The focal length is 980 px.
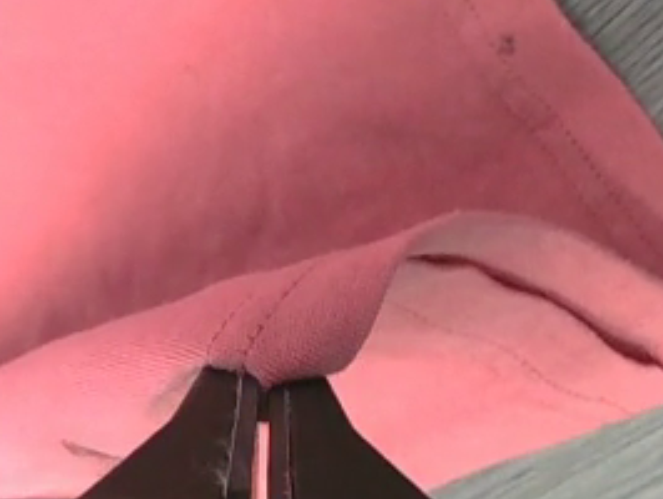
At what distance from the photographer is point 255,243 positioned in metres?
0.254

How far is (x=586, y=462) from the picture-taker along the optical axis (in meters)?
0.234

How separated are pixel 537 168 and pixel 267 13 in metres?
0.071

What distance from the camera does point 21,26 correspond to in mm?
261

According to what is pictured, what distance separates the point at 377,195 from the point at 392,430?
5.8 cm

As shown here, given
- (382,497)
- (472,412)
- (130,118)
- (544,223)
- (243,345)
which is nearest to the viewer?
(382,497)

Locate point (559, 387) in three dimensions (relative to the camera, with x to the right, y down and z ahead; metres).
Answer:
(0.050, 0.031, 0.218)

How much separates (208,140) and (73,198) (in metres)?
0.055

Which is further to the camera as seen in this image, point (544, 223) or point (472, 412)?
point (472, 412)

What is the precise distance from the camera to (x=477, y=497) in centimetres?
25.4

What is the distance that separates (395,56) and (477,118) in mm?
23

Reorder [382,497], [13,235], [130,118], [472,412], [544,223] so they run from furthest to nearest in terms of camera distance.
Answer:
1. [13,235]
2. [130,118]
3. [472,412]
4. [544,223]
5. [382,497]

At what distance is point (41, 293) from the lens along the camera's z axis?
0.303 metres

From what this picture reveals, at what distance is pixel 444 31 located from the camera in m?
0.207

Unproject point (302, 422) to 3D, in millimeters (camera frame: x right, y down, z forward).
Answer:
(-3, 20, 111)

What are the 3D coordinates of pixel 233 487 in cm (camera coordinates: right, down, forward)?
(-0.9, 2.2, 9.1)

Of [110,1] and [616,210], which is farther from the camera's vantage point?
[110,1]

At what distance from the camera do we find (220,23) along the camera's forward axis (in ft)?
0.761

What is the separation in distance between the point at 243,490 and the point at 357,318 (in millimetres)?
50

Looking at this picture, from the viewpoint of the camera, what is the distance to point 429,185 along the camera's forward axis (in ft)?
0.734

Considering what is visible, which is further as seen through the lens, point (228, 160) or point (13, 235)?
point (13, 235)

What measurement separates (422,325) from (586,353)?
0.035 m

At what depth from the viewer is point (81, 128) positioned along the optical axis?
26.6 centimetres
